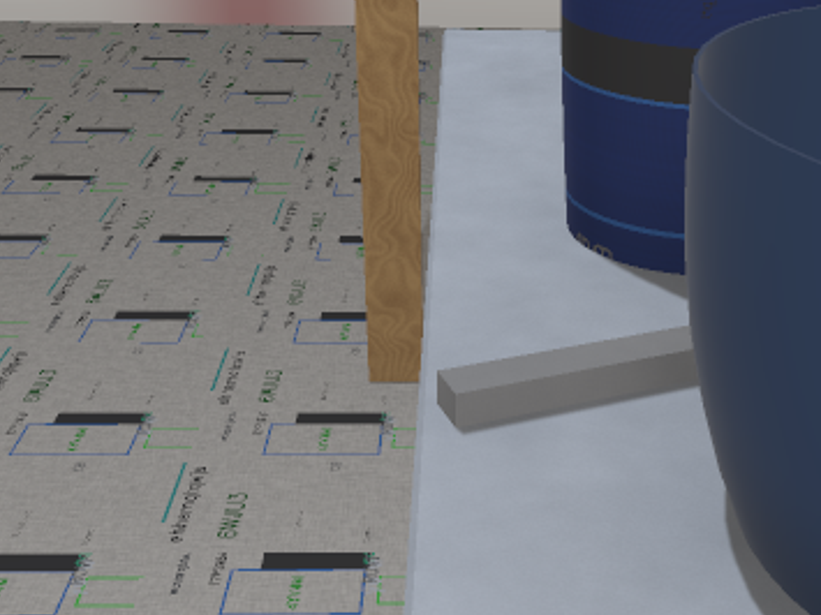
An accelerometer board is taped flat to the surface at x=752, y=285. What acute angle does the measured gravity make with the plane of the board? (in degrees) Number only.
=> 3
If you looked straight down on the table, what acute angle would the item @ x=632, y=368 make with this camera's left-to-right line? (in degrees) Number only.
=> 19
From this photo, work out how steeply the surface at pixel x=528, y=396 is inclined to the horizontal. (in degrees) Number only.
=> 90
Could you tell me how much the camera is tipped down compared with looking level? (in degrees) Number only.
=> 25
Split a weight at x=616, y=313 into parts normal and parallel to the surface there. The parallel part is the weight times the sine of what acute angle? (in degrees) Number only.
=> 0
